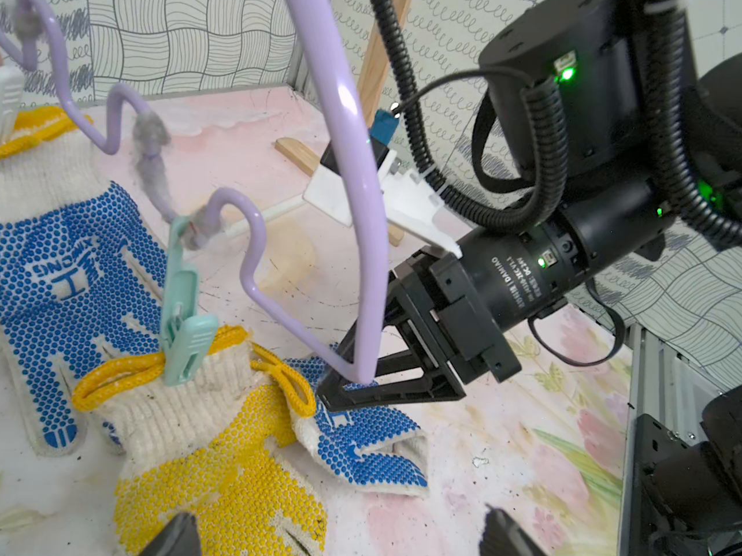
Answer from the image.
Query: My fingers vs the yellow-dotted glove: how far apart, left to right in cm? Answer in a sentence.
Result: The TCP must translate sideways to align with the yellow-dotted glove, by 7.8cm to the left.
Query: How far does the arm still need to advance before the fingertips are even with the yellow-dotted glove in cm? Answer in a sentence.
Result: Depth-wise, along the approach, the yellow-dotted glove lies in front of the fingers by 10.8cm.
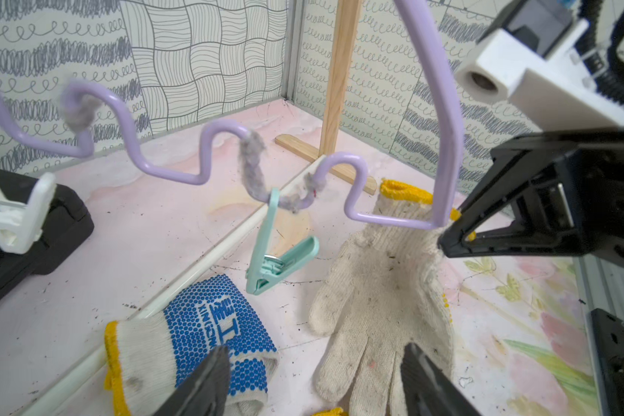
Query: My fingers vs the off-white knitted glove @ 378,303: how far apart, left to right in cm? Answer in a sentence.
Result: The TCP must translate sideways to align with the off-white knitted glove @ 378,303, by 6.3cm to the right.
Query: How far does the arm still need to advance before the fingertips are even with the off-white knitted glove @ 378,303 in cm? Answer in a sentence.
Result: Depth-wise, along the approach, the off-white knitted glove @ 378,303 lies in front of the fingers by 12.4cm.
